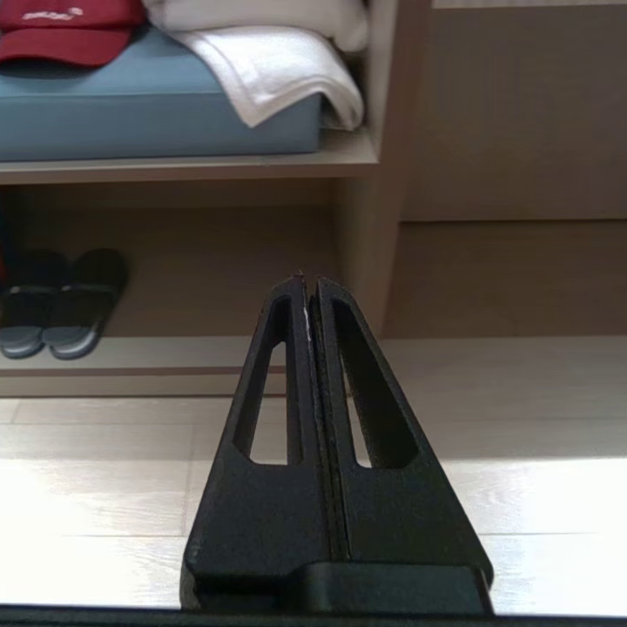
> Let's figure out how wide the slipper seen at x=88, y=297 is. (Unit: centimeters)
My estimate is 10.2 cm.
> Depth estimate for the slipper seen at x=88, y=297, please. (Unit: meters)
Depth: 1.014 m.
